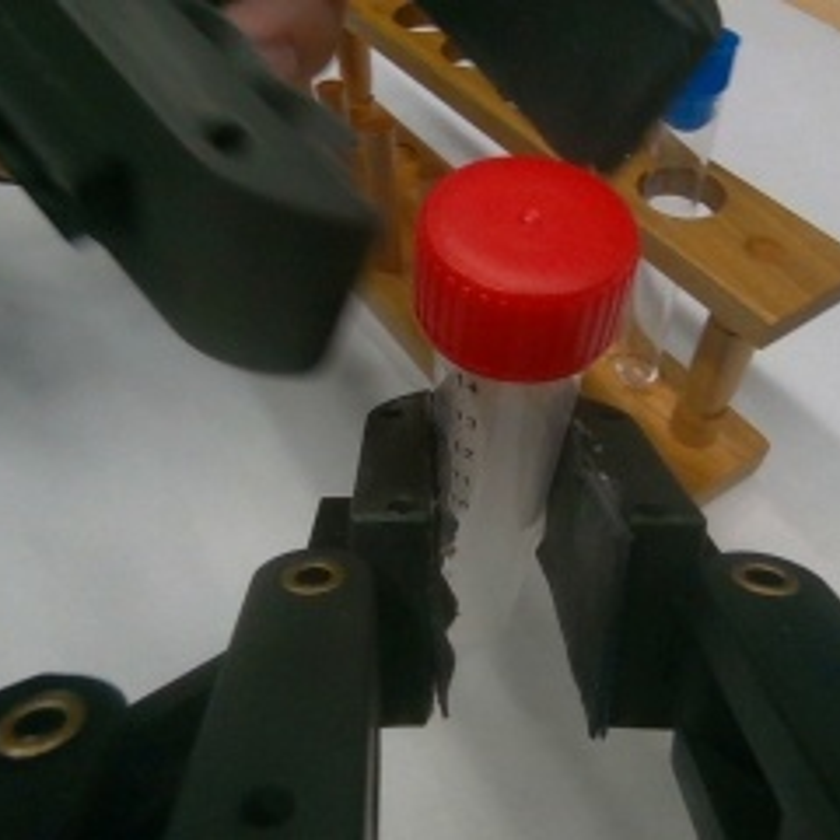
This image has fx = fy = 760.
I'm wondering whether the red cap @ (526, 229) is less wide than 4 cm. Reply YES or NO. YES.
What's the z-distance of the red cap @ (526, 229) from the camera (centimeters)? 6.1 cm.
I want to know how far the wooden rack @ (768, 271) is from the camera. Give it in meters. 0.177 m.
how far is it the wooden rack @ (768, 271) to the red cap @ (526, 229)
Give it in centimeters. 13.8 cm.
